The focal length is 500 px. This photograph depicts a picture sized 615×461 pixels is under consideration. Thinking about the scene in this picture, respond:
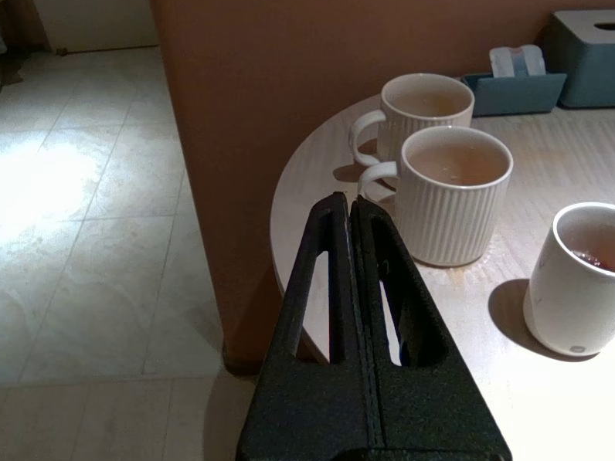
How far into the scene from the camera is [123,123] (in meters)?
2.052

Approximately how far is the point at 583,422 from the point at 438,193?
0.647ft

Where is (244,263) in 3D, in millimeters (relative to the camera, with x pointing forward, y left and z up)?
(1008, 126, -66)

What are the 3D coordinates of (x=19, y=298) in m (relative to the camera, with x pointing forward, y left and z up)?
(1.387, 0.807, -0.190)

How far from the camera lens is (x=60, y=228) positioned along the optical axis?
1.595 meters

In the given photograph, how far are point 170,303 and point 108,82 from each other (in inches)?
55.22

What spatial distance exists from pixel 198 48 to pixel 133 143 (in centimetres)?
135.6

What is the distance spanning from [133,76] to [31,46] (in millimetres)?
671

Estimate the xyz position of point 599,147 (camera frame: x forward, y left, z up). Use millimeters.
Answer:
(611, -357, 102)

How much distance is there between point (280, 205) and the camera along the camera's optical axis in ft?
1.730

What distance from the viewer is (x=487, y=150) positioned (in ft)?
1.492

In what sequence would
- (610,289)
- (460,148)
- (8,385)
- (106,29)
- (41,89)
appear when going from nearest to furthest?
(610,289)
(460,148)
(8,385)
(41,89)
(106,29)

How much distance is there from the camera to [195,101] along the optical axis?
75.5 centimetres

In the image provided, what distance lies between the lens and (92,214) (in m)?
1.644

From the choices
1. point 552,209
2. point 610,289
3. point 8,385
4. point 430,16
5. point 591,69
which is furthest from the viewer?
point 8,385

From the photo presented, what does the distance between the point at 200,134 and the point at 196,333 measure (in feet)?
2.178

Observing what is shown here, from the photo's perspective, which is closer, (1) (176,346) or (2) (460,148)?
(2) (460,148)

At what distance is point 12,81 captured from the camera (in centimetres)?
232.9

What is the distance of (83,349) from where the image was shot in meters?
1.263

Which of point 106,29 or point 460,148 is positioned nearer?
point 460,148

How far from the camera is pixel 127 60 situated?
2480 millimetres

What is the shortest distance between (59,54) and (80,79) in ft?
1.086

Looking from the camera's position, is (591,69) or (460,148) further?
(591,69)
